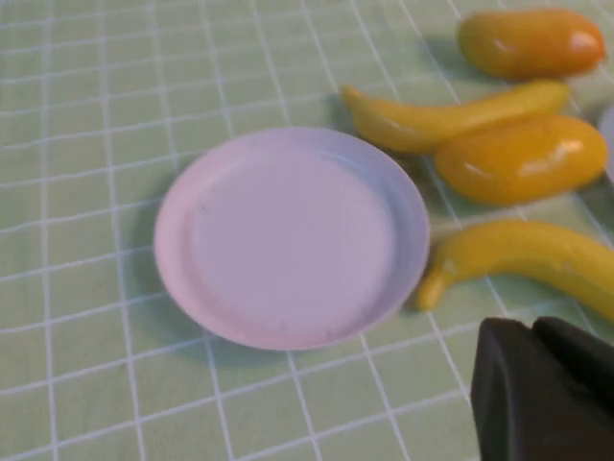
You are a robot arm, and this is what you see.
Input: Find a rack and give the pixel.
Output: No rack in view.
Input: Find the pink plate and give the pixel.
Output: x=290, y=236
